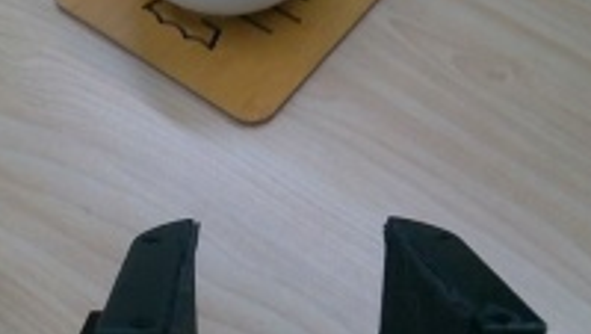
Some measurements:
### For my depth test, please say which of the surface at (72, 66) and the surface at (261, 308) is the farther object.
The surface at (72, 66)

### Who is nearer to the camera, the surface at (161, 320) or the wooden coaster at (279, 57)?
The surface at (161, 320)

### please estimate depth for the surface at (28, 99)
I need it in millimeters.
306 mm

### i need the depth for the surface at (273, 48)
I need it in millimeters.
330 mm

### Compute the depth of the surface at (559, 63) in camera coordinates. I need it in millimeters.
350 mm

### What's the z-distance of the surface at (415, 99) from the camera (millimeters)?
328 mm

